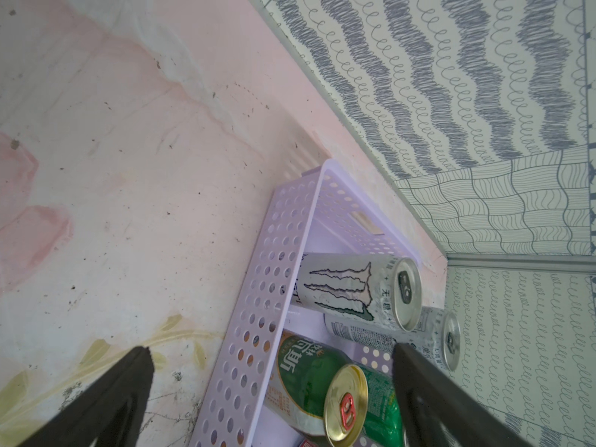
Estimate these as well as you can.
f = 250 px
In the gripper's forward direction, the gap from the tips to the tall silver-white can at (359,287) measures ninety-six millimetres.
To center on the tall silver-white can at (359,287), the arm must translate right.
